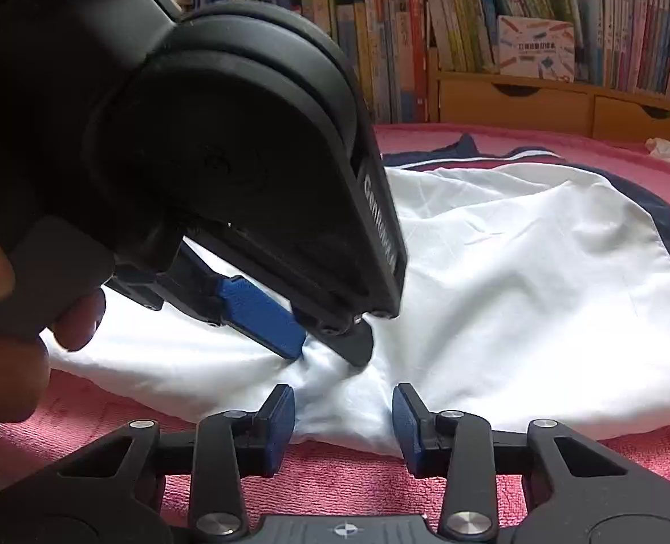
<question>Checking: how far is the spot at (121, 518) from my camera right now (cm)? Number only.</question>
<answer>5.1</answer>
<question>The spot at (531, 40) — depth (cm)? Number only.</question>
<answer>50.8</answer>
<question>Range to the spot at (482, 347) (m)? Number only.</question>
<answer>0.173</answer>
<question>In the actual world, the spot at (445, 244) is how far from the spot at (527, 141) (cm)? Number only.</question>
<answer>40.8</answer>
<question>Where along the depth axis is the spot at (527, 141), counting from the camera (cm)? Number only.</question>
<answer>53.2</answer>
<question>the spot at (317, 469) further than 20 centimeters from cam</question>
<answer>No.</answer>
